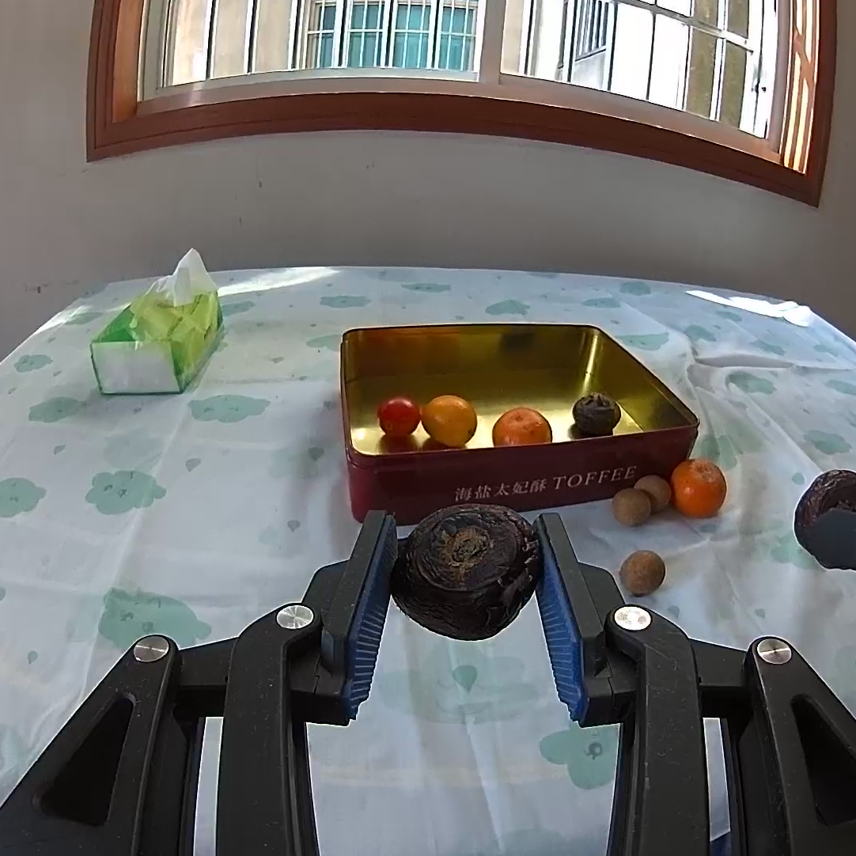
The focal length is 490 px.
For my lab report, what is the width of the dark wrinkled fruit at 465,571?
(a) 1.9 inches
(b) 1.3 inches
(b) 1.3 inches
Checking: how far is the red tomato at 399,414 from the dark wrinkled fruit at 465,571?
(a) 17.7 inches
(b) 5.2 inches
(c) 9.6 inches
(c) 9.6 inches
